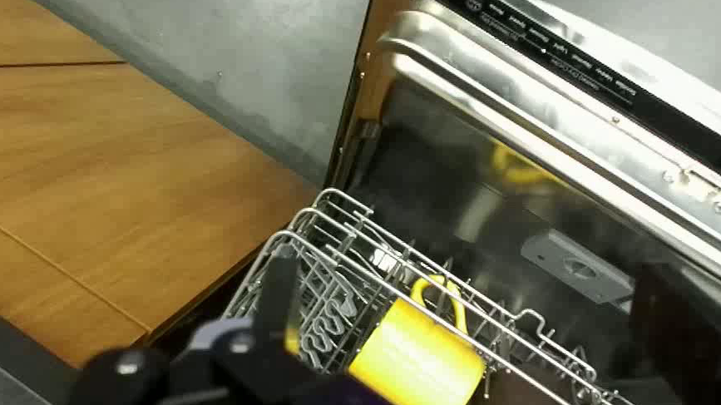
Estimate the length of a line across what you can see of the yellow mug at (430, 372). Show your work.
Actual span: about 10.1 cm
Edge pixels: (372, 333), (469, 399)
Apparent span = sqrt((469 - 372)^2 + (399 - 333)^2) = 117 px
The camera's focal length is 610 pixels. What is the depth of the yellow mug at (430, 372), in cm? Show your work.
Distance = focal length * actual span / apparent span = 610 * 10.1 / 117 = 52.7 cm
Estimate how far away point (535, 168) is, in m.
0.50
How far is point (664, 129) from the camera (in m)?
0.46
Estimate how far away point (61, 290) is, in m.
0.55
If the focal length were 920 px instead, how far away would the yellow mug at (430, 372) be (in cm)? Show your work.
Distance = focal length * actual span / apparent span = 920 * 10.1 / 117 = 79.4 cm
